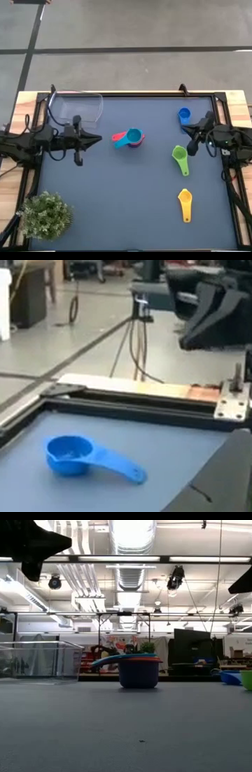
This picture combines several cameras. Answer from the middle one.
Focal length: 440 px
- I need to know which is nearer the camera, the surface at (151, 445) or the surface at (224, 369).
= surface at (151, 445)
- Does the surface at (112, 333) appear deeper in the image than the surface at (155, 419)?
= Yep.
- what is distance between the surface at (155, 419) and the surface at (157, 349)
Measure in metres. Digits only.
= 3.125
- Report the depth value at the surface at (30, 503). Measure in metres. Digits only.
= 0.537
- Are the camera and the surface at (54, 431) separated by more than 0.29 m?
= Yep.
